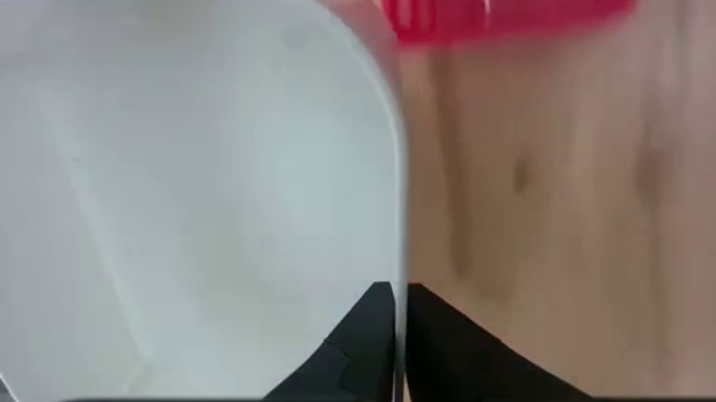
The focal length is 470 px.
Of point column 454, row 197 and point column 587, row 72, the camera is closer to point column 587, row 72.
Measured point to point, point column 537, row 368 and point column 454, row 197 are 0.238 meters apart.
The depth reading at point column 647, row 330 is 0.269 meters.
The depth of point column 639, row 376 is 0.275 meters.
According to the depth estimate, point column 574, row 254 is 0.277 meters from the camera.
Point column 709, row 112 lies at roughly 0.238 meters from the camera.
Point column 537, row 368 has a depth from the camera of 0.065 meters.
